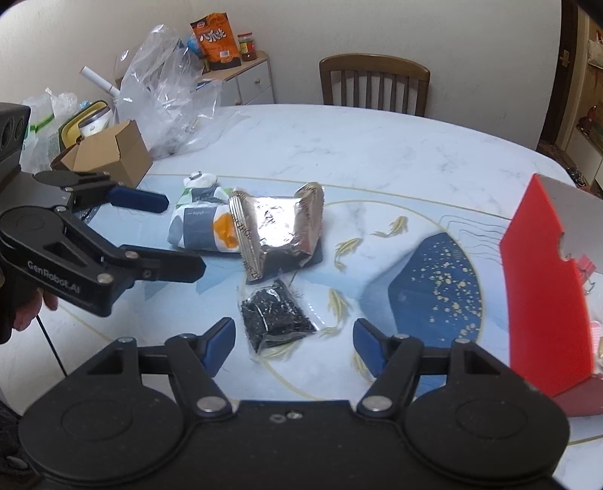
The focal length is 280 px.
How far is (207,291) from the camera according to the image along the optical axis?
281 millimetres

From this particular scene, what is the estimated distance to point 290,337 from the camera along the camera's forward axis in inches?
9.15

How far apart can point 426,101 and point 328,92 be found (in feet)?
1.39

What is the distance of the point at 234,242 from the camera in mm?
288

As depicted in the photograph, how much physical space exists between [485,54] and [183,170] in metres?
1.17

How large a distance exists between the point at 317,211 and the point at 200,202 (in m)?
0.13

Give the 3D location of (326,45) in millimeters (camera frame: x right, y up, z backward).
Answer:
(126, 883, -918)

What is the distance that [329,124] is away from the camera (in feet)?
1.64

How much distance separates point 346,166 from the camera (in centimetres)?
40.0

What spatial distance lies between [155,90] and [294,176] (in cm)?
46.6

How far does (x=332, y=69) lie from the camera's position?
947 millimetres

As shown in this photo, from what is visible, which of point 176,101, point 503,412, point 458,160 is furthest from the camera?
point 176,101

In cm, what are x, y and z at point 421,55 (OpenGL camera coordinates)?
(49.7, 80.4, -81.7)

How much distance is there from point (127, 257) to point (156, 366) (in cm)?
6.6

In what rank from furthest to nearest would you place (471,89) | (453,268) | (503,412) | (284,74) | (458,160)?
(284,74) > (471,89) > (458,160) > (453,268) > (503,412)

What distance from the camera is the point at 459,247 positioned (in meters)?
0.28

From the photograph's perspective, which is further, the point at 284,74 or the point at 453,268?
the point at 284,74

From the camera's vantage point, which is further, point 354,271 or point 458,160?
point 458,160

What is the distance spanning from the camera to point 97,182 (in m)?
0.18

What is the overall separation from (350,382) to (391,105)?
1.17m

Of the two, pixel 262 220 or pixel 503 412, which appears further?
pixel 262 220

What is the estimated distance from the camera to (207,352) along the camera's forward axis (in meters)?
0.10

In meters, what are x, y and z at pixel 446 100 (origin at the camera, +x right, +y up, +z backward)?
(0.634, 0.663, -0.920)
